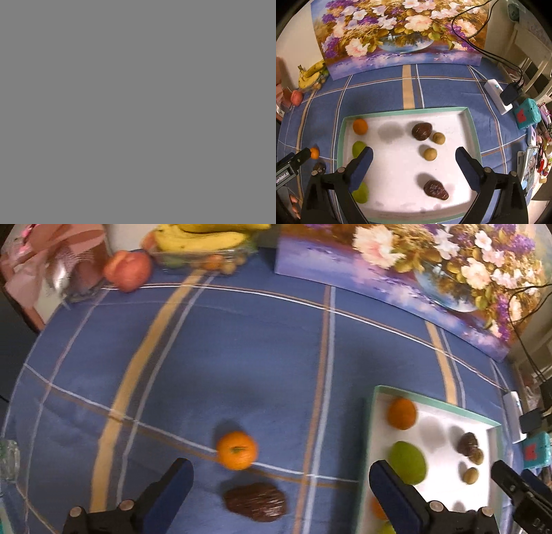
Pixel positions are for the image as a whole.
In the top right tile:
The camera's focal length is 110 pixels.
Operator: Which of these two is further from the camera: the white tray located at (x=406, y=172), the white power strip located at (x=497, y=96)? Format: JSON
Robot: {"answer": "white power strip"}
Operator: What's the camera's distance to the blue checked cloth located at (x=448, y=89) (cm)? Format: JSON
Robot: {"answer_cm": 27.2}
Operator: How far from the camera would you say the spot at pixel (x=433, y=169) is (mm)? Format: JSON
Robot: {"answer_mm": 193}
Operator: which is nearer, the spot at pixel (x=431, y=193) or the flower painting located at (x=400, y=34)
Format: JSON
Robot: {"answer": "spot at pixel (x=431, y=193)"}
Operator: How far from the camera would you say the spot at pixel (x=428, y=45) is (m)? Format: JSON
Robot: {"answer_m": 0.274}
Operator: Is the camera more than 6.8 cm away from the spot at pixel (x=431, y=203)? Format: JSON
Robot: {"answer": true}
